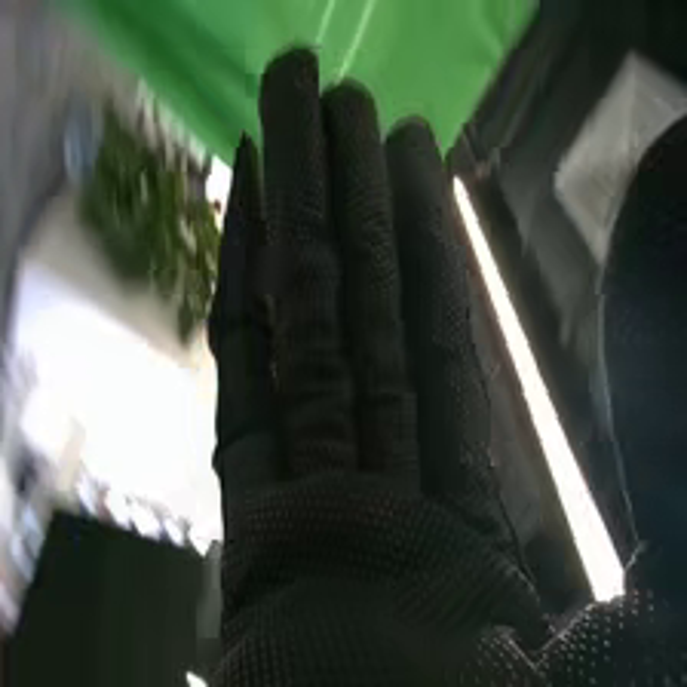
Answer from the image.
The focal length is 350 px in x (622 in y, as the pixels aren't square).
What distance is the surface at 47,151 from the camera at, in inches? 68.1 inches.
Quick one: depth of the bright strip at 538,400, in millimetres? 1549 millimetres.
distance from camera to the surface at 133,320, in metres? 1.755 metres.
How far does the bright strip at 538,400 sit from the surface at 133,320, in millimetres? 1972 millimetres.
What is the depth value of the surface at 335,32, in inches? 45.9 inches.
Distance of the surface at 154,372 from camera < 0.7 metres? No.
